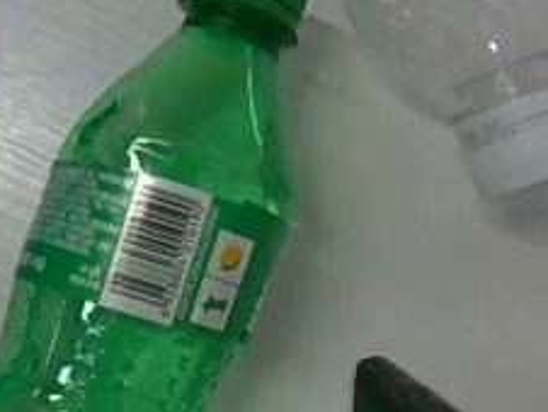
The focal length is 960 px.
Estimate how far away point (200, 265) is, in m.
0.21
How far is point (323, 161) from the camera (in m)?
0.27
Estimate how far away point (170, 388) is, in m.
0.22
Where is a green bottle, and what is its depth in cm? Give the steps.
Position in the image: (158, 226)
Edges: (37, 215), (258, 302)
Size in the image = √((258 − 37)² + (302 − 215)²) = 238 px
Real size ≈ 5.6 cm
Distance = focal length × real size ÷ size in the image = 960 × 5.6 ÷ 238 = 22.6 cm
